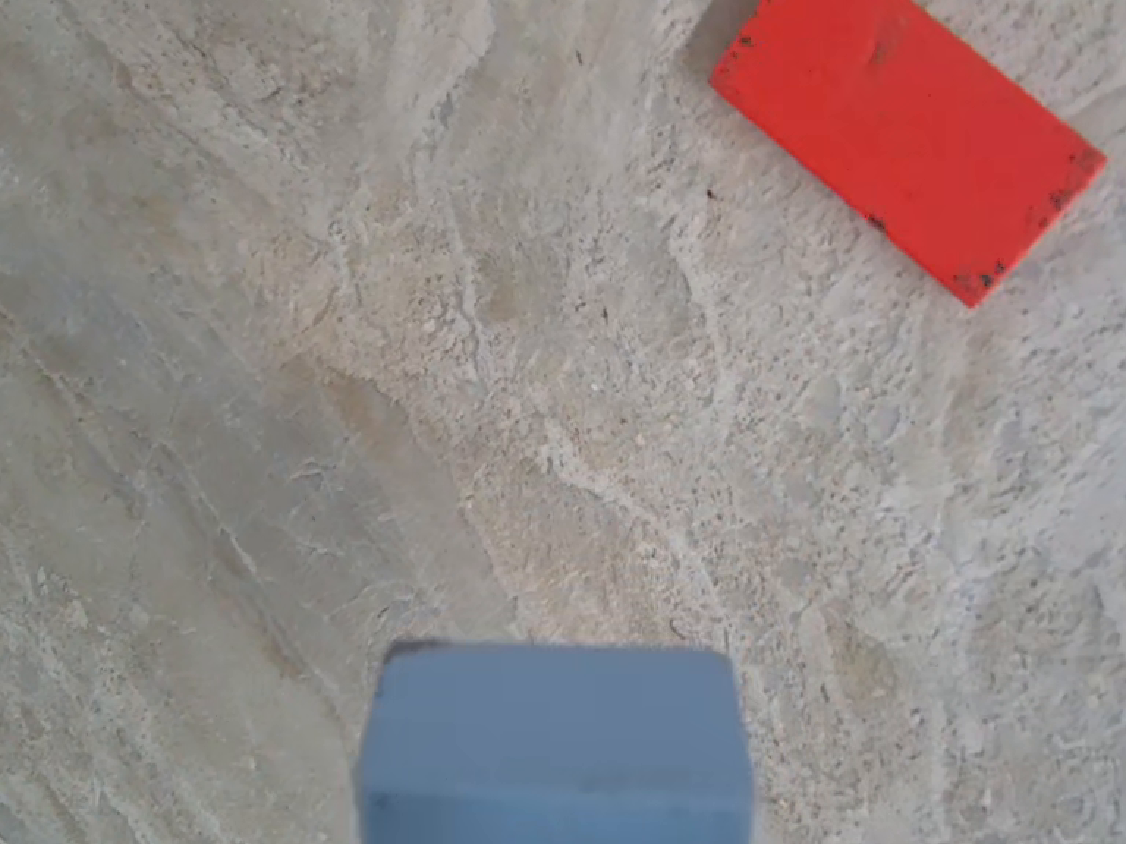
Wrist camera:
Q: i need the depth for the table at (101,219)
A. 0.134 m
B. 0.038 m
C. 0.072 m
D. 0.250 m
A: D. 0.250 m
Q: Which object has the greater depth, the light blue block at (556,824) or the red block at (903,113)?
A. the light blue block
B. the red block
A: B. the red block
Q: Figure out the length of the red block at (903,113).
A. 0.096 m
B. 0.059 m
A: B. 0.059 m
